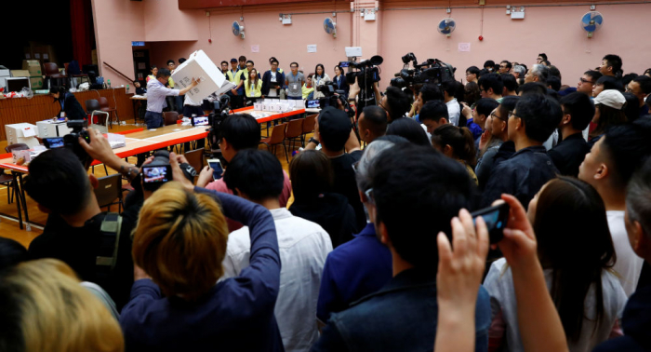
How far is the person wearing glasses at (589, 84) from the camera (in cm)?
527.0
